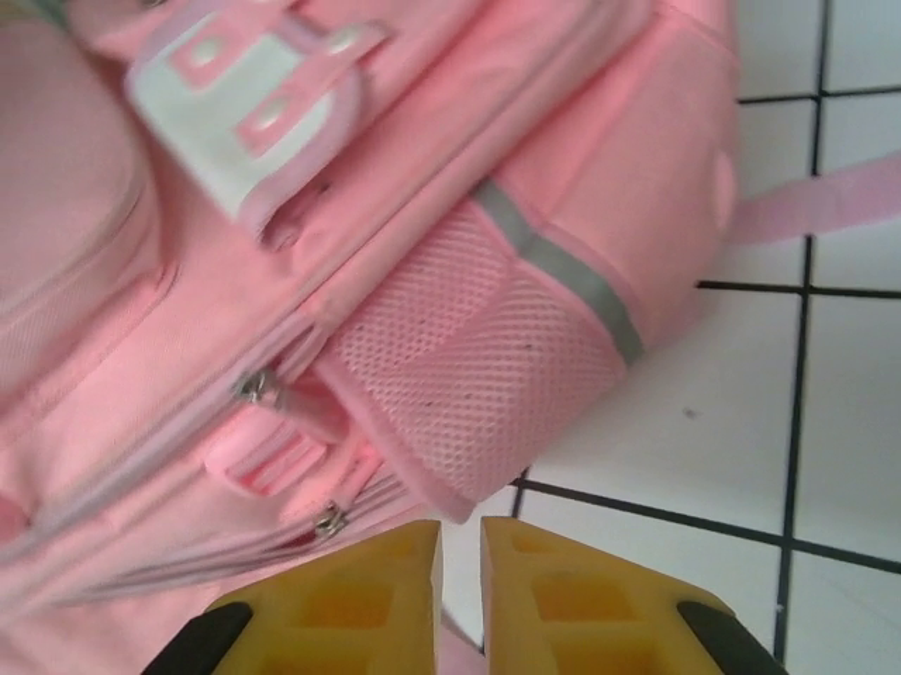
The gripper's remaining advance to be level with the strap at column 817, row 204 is 0.170 meters.
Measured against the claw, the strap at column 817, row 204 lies right.
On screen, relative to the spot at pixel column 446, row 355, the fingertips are lower.
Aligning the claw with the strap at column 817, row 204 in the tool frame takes 0.154 meters to the right and 0.021 meters up.
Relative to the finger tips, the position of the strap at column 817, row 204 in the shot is higher.
